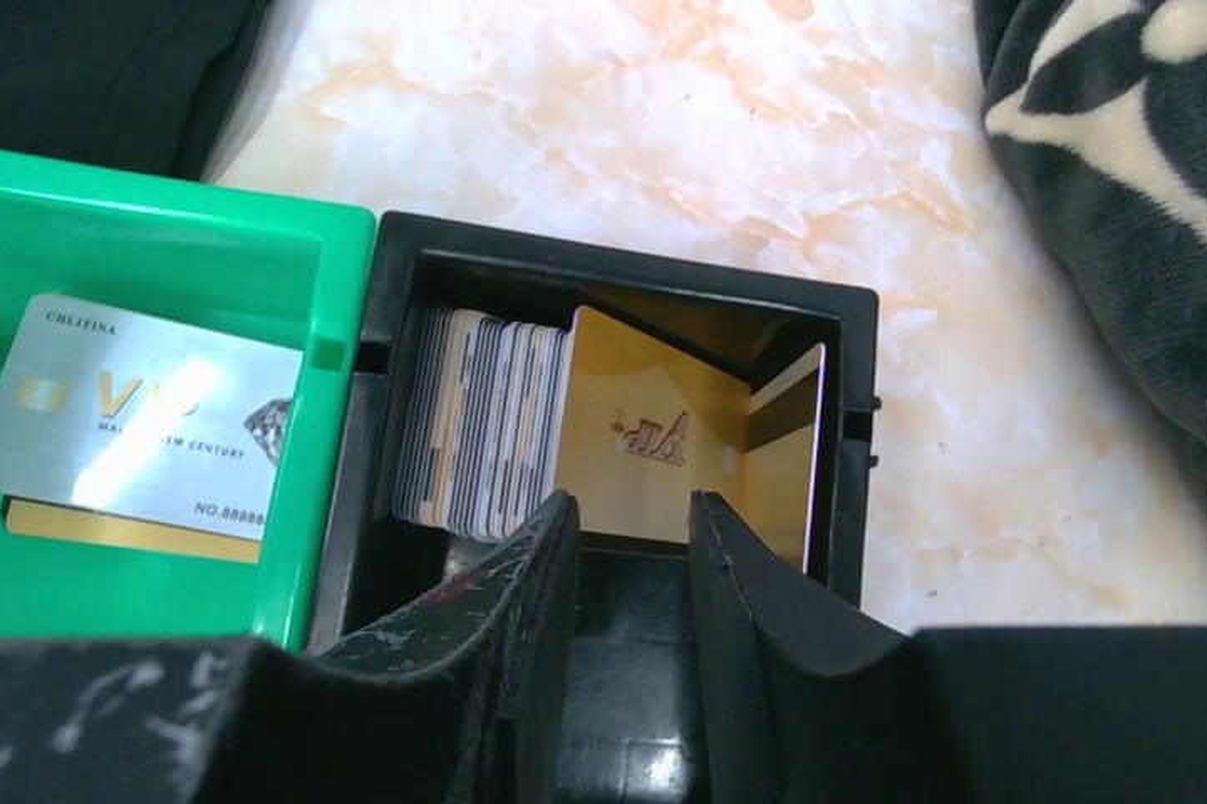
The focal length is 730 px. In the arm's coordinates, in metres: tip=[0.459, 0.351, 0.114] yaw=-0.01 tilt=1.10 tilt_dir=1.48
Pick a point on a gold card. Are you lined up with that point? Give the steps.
Gold card: at (41, 520)
Spot straight below the gripper: (620, 517)
Error right in the image ≈ -0.154 m
Error up in the image ≈ -0.001 m
Image right, in the arm's axes = (cos(yaw), sin(yaw)) = (cos(-0.01), sin(-0.01)) = (1.000, -0.010)
Image up, in the arm's axes = (-sin(yaw), cos(yaw)) = (0.010, 1.000)
Move = error right × image right + error up × image up = -0.154 × (1.000, -0.010) + (-0.001) × (0.010, 1.000) = (-0.154, 0.001) m
New position = tip + move = (0.459, 0.351) + (-0.154, 0.001) = (0.305, 0.352) m
Distance to move = √((-0.154)² + 0.001²) = 0.154 m
Lined up (within 0.02 m)? 0.154 ≥ 0.02, so no
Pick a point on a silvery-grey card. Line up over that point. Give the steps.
Silvery-grey card: at (139, 409)
Spot straight below the gripper: (620, 517)
Error right in the image ≈ -0.129 m
Error up in the image ≈ 0.030 m
Image right, in the arm's axes = (cos(yaw), sin(yaw)) = (cos(-0.01), sin(-0.01)) = (1.000, -0.010)
Image up, in the arm's axes = (-sin(yaw), cos(yaw)) = (0.010, 1.000)
Move = error right × image right + error up × image up = -0.129 × (1.000, -0.010) + 0.030 × (0.010, 1.000) = (-0.129, 0.031) m
New position = tip + move = (0.459, 0.351) + (-0.129, 0.031) = (0.330, 0.382) m
Distance to move = √((-0.129)² + 0.031²) = 0.133 m
Lined up before moving (within 0.02 m)? 0.133 ≥ 0.02, so no
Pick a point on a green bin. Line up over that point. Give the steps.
Green bin: at (228, 260)
Spot straight below the gripper: (620, 517)
Error right in the image ≈ -0.095 m
Error up in the image ≈ 0.059 m
Image right, in the arm's axes = (cos(yaw), sin(yaw)) = (cos(-0.01), sin(-0.01)) = (1.000, -0.010)
Image up, in the arm's axes = (-sin(yaw), cos(yaw)) = (0.010, 1.000)
Move = error right × image right + error up × image up = -0.095 × (1.000, -0.010) + 0.059 × (0.010, 1.000) = (-0.094, 0.060) m
New position = tip + move = (0.459, 0.351) + (-0.094, 0.060) = (0.365, 0.411) m
Distance to move = √((-0.094)² + 0.060²) = 0.112 m
Lined up before moving (within 0.02 m)? 0.112 ≥ 0.02, so no
